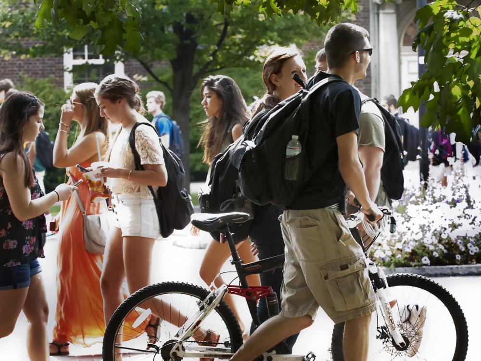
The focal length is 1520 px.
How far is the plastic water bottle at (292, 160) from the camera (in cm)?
717.2
